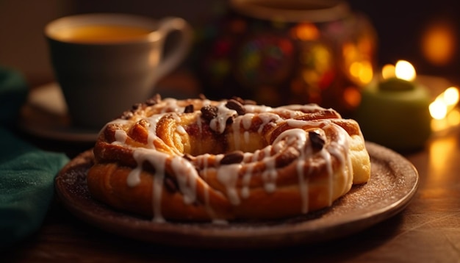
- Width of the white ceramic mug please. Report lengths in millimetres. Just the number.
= 80
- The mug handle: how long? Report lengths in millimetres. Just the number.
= 59
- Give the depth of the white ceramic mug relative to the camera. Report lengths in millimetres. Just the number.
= 777
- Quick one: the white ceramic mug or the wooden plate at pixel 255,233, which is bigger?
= wooden plate
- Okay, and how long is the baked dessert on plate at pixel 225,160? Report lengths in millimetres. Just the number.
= 163
